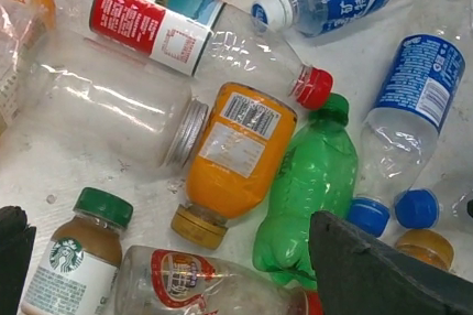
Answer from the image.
To nest the orange bottle at (252,120) onto the red label at (125,18), which horizontal direction must the orange bottle at (252,120) move as the camera sees it: right or left?
Left.
Sweeping the red label at (125,18) farther from the green bottle at (314,183): fingers go on which side of the red label at (125,18), left or right, in the camera view?
Right.
With left and right reversed by mistake, which of the blue cap at (369,214) or the orange bottle at (252,120) would be picked as 'the one on the right'?
The orange bottle.
